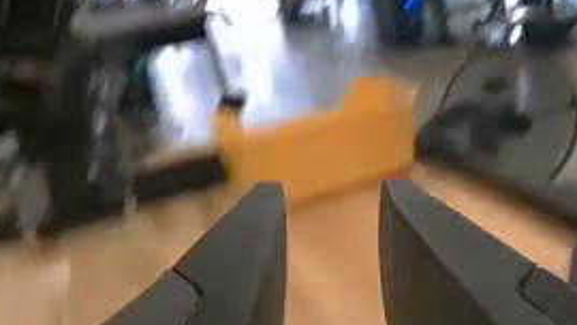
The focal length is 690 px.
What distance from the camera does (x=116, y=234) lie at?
69.1cm

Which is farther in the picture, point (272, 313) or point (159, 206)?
point (159, 206)

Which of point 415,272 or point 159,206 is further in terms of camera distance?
point 159,206

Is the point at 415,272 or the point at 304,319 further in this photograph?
the point at 304,319

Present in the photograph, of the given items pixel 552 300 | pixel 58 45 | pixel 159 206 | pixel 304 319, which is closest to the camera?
pixel 552 300

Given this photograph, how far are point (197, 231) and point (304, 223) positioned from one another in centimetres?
10.4

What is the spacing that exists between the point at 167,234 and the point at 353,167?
0.627 ft

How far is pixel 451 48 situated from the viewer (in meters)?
4.660

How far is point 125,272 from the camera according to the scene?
605 mm

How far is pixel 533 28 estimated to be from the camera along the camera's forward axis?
4.369m

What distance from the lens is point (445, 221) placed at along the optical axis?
0.293ft

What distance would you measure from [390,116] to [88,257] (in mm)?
316

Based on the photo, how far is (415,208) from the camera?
0.308 feet

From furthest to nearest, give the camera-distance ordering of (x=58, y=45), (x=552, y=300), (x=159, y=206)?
(x=159, y=206) → (x=58, y=45) → (x=552, y=300)

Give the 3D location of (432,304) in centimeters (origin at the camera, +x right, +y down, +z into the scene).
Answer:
(1.7, 1.7, 8.4)

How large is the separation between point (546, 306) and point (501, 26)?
473.0cm

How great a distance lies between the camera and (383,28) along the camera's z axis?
196.70 inches

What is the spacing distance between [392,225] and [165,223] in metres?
0.613

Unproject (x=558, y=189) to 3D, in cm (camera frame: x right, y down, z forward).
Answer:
(22.6, 2.1, 58.9)

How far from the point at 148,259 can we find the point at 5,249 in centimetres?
17.9

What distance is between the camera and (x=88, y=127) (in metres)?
0.725

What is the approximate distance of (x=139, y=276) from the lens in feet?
1.942

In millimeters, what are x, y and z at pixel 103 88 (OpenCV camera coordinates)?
(-170, -68, 627)
